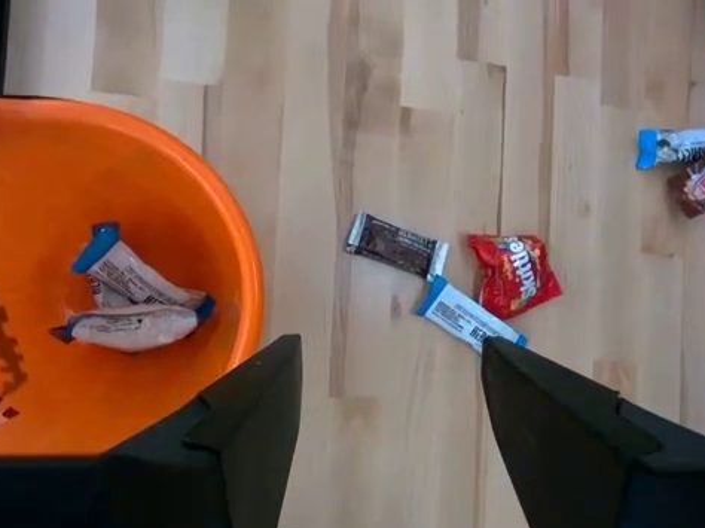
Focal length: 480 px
The Euclidean distance from the gripper fingertips to the bucket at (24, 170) is 8.5 in.
Centering the tool tip on the red candy packet at (519, 284) calls for a sideways translation of 4.6 in to the right.
